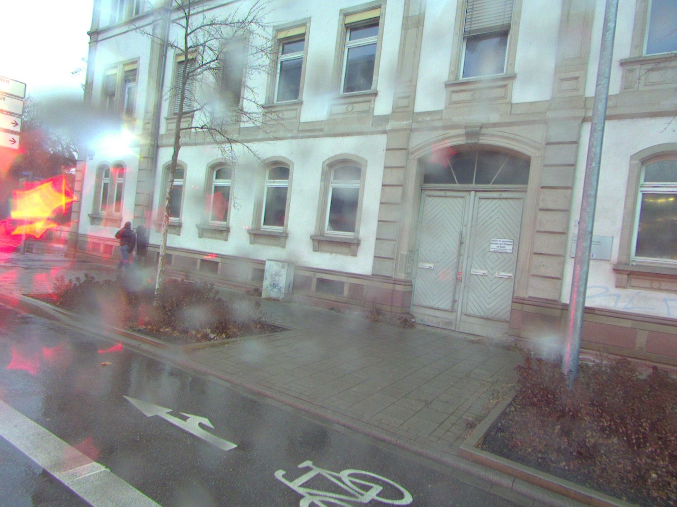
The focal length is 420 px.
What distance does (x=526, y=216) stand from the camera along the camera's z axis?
8.70 metres

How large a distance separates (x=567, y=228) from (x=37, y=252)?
654 inches

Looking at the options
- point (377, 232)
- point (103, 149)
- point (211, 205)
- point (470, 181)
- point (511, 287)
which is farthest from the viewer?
point (103, 149)

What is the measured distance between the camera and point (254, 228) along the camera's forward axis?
41.4 ft

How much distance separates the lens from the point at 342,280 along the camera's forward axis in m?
10.7

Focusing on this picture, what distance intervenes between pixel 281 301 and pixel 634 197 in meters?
8.20

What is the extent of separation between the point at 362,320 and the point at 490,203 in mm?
3872

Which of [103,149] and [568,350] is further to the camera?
[103,149]

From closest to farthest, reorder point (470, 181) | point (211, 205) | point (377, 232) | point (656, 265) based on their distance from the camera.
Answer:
1. point (656, 265)
2. point (470, 181)
3. point (377, 232)
4. point (211, 205)

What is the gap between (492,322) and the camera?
29.6 feet

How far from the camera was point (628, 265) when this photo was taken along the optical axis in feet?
23.7

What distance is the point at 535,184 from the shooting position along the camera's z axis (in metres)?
8.33

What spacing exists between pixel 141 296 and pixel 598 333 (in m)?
8.11

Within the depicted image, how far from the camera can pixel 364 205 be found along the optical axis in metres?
10.5

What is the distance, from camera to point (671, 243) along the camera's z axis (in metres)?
7.18

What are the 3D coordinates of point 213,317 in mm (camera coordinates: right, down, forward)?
(-2162, 1079, 7309)

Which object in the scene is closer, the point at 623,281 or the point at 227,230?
the point at 623,281

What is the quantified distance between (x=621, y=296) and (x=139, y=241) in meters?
12.4

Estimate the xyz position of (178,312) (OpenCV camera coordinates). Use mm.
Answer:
(-2963, 1050, 7839)

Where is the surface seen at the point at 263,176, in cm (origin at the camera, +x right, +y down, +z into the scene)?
(-222, -221, 1264)

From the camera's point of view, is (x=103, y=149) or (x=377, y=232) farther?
(x=103, y=149)

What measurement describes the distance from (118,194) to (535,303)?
1609cm

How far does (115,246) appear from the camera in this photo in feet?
53.9
